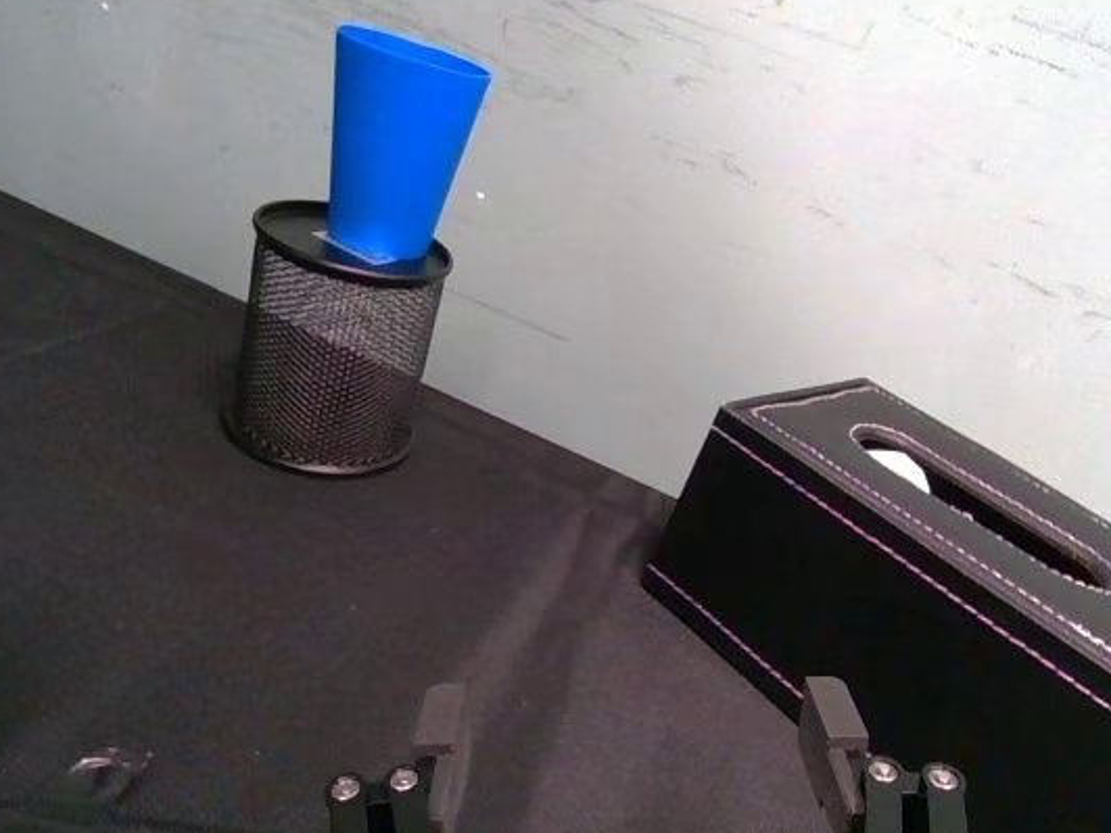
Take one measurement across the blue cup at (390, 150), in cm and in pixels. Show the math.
Real span ≈ 5.0 cm
Edges: (332, 131), (453, 172)
Span in the image = √((453 - 332)² + (172 - 131)²) = 128 px
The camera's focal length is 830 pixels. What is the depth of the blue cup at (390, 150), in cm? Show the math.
Distance = focal length · real span / span in the image = 830 · 5.0 / 128 = 32.4 cm
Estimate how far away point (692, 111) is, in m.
0.61
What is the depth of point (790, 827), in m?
0.27
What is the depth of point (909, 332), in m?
0.61
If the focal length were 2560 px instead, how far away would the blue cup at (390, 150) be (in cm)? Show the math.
Distance = focal length · real span / span in the image = 2560 · 5.0 / 128 = 100.0 cm
